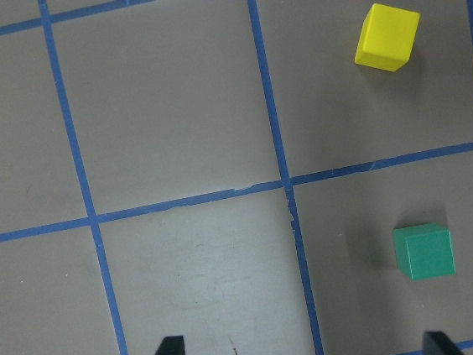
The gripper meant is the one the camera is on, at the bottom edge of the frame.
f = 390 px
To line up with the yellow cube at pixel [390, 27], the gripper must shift right.
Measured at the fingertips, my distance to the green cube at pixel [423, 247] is 301 millimetres.
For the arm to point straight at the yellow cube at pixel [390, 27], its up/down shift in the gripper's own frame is 207 millimetres up.
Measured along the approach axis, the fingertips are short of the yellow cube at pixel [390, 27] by 259 millimetres.
